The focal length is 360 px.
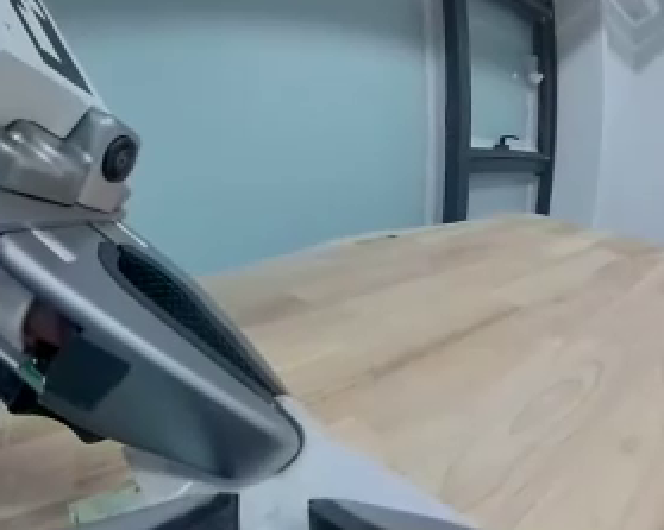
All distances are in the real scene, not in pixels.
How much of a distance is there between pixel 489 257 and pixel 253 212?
0.669m

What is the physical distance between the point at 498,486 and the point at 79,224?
0.253m

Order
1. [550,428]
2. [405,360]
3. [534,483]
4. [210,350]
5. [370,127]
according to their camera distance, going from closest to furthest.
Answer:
[210,350], [534,483], [550,428], [405,360], [370,127]

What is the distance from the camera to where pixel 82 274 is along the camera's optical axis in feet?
0.255

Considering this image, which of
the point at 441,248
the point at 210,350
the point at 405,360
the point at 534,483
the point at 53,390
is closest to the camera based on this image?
the point at 53,390

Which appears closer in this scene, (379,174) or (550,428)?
(550,428)

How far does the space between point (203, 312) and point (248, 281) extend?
0.437 meters

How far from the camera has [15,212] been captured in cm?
6.9

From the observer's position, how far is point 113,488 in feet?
0.564

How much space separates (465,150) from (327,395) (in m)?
1.385

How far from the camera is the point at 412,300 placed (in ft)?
1.543

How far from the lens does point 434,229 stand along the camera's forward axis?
912mm

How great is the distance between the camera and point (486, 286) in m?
0.524

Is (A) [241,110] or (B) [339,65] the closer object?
(A) [241,110]

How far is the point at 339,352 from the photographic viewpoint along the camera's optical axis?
13.54 inches

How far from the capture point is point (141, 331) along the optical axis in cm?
7.8

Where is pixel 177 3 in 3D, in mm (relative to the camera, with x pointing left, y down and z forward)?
(364, -693, 794)

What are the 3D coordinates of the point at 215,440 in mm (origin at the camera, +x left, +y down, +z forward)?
(31, 48, 86)

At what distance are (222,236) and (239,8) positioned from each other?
2.131ft

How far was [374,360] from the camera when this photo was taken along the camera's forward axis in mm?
331

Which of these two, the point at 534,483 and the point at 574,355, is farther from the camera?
the point at 574,355

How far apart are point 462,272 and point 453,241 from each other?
0.727 feet

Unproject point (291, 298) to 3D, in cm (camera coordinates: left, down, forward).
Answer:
(5.4, 4.5, 48.5)
